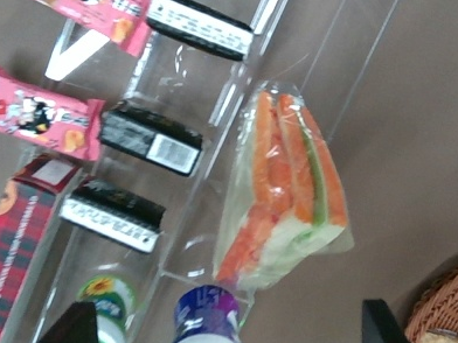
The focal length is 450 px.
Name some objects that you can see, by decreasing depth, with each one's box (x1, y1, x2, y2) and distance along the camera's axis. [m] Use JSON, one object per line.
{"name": "black candy package", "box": [60, 176, 165, 253], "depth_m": 0.343}
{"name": "black candy package", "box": [99, 102, 202, 176], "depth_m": 0.327}
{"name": "wrapped sandwich", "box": [214, 88, 348, 290], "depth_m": 0.237}

